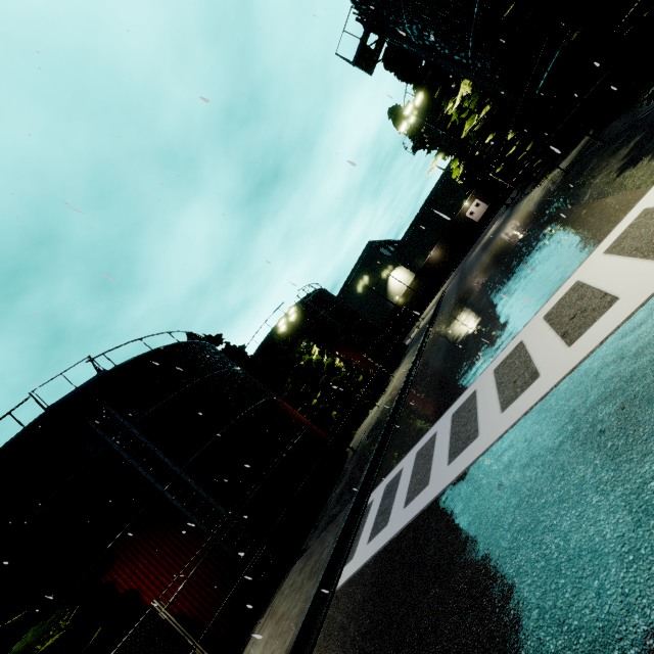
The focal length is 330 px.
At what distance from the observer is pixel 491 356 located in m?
7.66

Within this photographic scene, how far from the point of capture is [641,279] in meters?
4.12

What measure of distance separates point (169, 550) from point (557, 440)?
47.5ft

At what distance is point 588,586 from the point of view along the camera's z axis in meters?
2.29

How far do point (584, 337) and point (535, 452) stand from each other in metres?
1.82

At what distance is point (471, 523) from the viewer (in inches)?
159

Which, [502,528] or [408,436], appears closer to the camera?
[502,528]

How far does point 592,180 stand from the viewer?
30.6 ft

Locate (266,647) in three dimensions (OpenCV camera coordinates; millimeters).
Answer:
(-1464, 7711, 7871)

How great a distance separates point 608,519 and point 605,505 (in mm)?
129

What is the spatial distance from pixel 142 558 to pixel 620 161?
19.5 m

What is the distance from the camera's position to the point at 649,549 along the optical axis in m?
2.09

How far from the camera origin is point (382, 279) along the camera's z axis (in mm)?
62781

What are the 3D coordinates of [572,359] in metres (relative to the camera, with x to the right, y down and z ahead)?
(3.28, 0.43, 4.37)

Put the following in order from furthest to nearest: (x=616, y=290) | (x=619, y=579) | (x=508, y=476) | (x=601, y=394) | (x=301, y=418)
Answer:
(x=301, y=418) → (x=616, y=290) → (x=508, y=476) → (x=601, y=394) → (x=619, y=579)

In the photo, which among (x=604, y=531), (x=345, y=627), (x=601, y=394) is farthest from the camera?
(x=345, y=627)

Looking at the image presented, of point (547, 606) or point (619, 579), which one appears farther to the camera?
point (547, 606)

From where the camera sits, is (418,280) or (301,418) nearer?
(301,418)

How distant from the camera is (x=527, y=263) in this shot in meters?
10.4

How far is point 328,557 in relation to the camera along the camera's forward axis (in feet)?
26.0

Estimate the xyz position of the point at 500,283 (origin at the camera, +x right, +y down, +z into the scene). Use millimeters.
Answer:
(6567, -1647, 12398)

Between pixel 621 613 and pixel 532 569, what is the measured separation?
0.85 metres

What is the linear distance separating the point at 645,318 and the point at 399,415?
10644 millimetres
